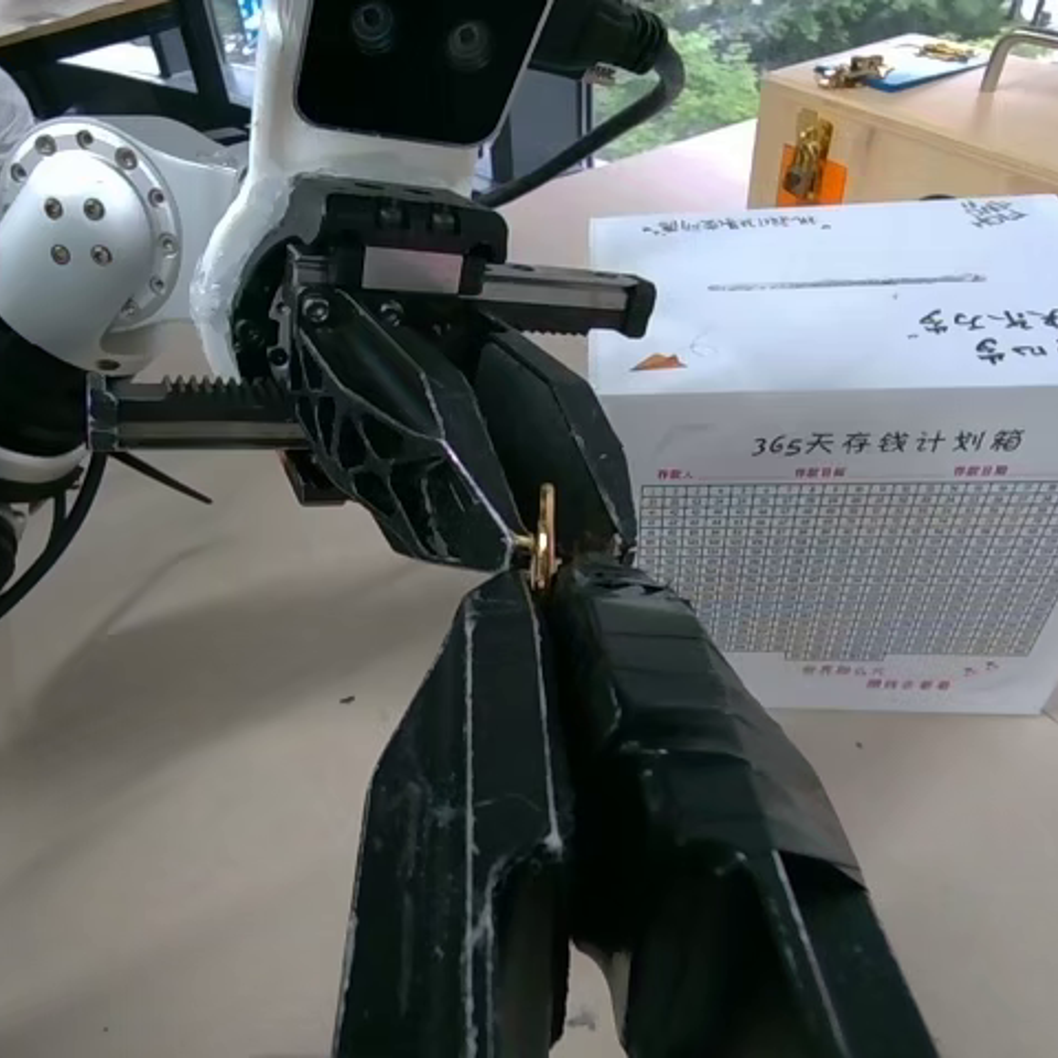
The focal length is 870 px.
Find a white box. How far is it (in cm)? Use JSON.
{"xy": [880, 463], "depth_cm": 25.0}
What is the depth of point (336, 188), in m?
0.159
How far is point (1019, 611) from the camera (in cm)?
28.0
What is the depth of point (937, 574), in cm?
27.3
